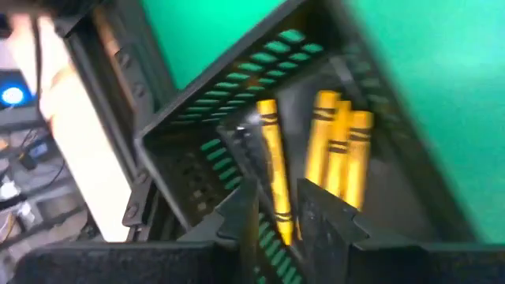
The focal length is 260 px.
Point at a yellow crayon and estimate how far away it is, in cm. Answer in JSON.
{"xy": [267, 109], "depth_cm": 14.5}
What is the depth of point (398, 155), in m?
0.124
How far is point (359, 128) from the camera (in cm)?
12.3
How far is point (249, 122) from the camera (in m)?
0.157
